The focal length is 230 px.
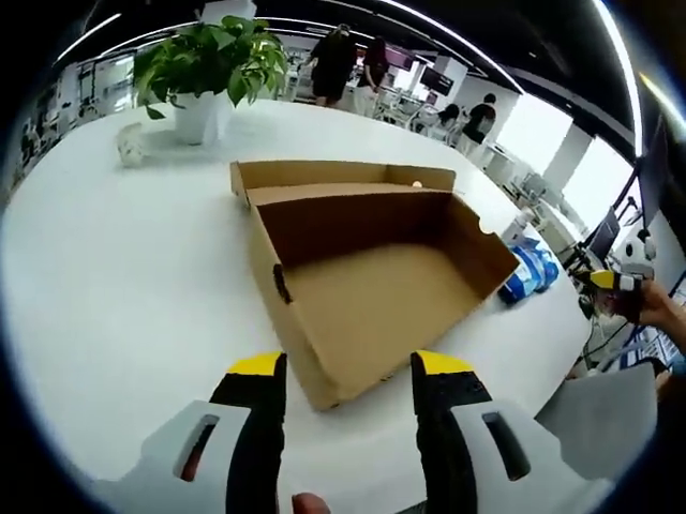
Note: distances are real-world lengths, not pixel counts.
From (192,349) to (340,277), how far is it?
0.574 feet

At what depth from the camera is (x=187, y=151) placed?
0.35m

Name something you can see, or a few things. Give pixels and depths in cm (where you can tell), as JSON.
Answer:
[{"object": "open brown cardboard shoe box", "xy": [366, 280], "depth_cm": 26.5}, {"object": "blue pack", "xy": [528, 273], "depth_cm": 35.3}, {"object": "potted plant", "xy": [209, 70]}, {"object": "white table", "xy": [118, 280]}]

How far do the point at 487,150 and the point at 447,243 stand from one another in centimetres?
477.4

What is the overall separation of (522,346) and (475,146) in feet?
13.11

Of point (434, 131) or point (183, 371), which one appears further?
point (434, 131)

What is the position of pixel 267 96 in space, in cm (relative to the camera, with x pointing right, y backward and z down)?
(-108.2, -224.2, -204.6)

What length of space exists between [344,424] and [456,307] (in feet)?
0.68

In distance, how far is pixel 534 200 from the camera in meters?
3.17

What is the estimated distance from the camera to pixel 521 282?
29.3 centimetres

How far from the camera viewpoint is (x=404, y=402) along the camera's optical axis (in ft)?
0.59

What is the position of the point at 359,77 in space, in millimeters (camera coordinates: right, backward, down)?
(106, -2250, -2292)

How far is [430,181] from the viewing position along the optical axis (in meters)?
0.35

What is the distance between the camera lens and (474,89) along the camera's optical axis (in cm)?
442.5

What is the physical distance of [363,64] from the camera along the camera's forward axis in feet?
6.62

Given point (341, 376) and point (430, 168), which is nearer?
point (341, 376)

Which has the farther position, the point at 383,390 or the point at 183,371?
the point at 383,390

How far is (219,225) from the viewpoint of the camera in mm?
252
